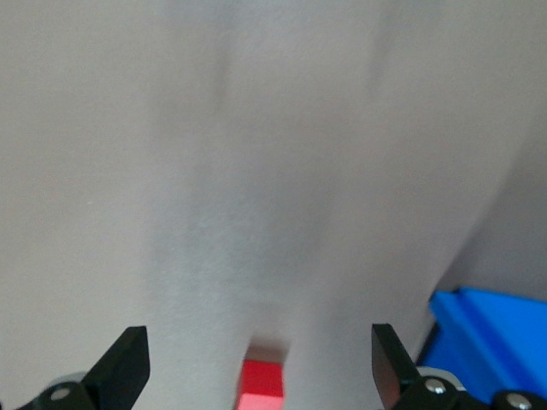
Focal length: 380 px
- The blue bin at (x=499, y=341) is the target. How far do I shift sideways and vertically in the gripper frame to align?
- Right: 15.4 cm, then down: 4.8 cm
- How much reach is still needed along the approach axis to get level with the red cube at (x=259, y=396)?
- 12.2 cm
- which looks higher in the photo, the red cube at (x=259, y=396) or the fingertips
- The fingertips
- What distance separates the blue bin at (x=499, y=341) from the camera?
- 24.8 cm
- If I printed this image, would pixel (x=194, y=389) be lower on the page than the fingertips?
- Yes
